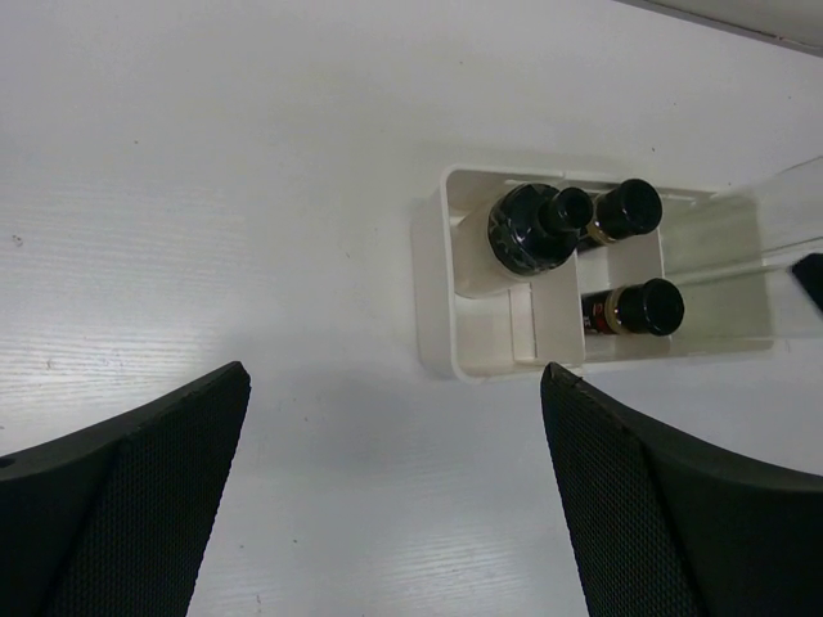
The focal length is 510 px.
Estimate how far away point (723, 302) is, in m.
0.446
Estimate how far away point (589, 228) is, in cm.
37.7
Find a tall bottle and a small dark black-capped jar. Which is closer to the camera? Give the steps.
Tall bottle: at (521, 237), depth ≈ 30.9 cm
Small dark black-capped jar: at (650, 307), depth ≈ 34.4 cm
Depths: 30.9 < 34.4
Closer: tall bottle
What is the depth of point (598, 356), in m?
0.439
